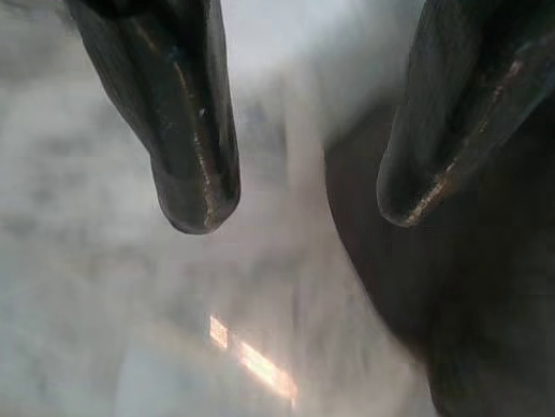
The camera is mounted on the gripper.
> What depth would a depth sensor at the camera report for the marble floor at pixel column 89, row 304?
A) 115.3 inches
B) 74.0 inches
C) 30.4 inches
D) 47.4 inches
C
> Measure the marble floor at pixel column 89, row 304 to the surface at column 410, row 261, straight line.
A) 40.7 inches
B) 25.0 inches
B
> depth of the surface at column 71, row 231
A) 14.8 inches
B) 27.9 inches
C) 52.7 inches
B
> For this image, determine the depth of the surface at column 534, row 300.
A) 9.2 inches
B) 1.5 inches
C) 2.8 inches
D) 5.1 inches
A
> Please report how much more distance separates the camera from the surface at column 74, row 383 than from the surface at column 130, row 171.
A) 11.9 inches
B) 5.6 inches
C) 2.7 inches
B
